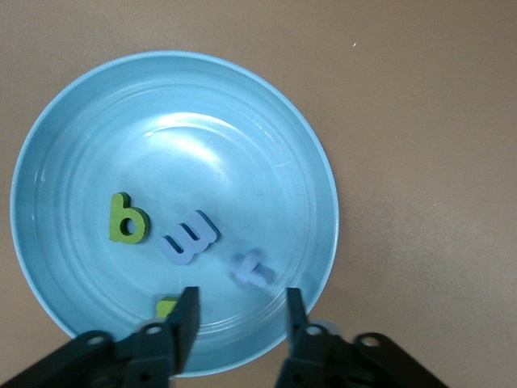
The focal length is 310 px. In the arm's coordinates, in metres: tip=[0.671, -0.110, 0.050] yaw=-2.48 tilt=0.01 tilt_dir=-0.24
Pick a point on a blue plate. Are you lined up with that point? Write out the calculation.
Blue plate: at (202, 137)
Where the gripper would land: (246, 284)
Error right in the picture: about -0.026 m
Error up in the picture: about 0.098 m
Picture right, in the arm's axes = (cos(yaw), sin(yaw)) = (cos(-2.48), sin(-2.48)) = (-0.789, -0.614)
Picture up, in the arm's axes = (-sin(yaw), cos(yaw)) = (0.614, -0.789)
Move = error right * picture right + error up * picture up = -0.026 * (-0.789, -0.614) + 0.098 * (0.614, -0.789) = (0.081, -0.061) m
Goal = tip + move = (0.671, -0.110) + (0.081, -0.061) = (0.752, -0.171) m
Length of the move = sqrt(0.081^2 + (-0.061)^2) = 0.101 m
Lined up (within 0.02 m)? 0.101 >= 0.02, so no
